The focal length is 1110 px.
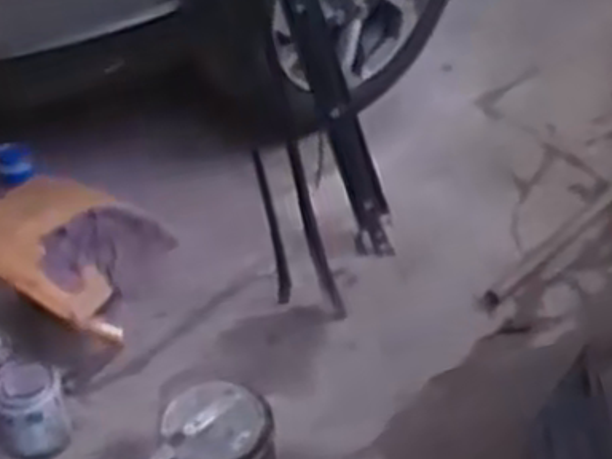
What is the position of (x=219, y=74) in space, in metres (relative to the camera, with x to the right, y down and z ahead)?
(-0.159, -0.285, 2.027)

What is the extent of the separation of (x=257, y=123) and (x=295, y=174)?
133mm

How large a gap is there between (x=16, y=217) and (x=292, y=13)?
0.580 m

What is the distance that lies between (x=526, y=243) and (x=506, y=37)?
0.520 meters

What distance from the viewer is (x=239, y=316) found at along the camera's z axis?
1.905 m

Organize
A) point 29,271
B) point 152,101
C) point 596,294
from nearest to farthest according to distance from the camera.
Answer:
1. point 29,271
2. point 596,294
3. point 152,101

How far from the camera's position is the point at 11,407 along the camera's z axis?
63.53 inches

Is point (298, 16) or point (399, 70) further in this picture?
point (399, 70)

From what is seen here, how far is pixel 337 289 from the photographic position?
1.945m

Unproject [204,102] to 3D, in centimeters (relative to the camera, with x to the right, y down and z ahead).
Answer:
(-19.0, -23.8, 207.9)

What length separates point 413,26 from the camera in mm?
2209

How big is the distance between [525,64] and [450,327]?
666 mm

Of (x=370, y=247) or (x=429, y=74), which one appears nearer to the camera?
(x=370, y=247)

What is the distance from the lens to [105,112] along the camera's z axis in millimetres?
2093

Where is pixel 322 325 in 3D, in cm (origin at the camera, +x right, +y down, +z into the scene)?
(2.9, 16.3, 188.7)

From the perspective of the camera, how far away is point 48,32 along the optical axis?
67.66 inches

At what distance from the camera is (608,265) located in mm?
1923

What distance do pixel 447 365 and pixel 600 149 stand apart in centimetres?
59.3

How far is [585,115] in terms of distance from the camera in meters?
2.172

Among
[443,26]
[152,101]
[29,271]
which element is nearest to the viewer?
[29,271]

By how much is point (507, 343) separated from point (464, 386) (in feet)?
0.351

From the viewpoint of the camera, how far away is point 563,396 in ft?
4.721

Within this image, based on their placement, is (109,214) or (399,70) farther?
(399,70)
